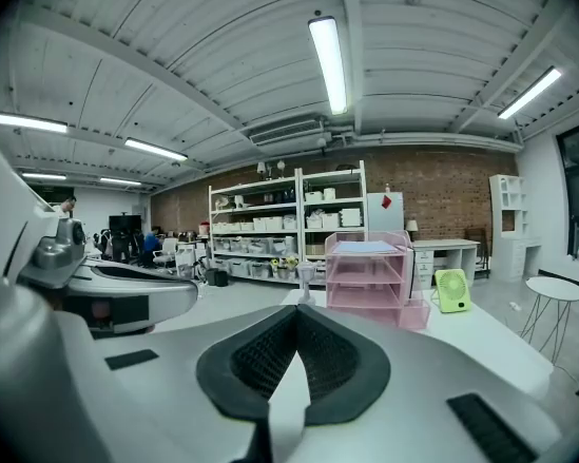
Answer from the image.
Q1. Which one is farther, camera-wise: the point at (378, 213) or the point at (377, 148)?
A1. The point at (377, 148).

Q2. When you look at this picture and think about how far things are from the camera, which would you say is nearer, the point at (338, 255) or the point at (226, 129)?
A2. The point at (338, 255).

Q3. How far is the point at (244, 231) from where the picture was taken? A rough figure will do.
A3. 9 feet.

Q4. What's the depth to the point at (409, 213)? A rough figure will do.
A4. 8 feet.

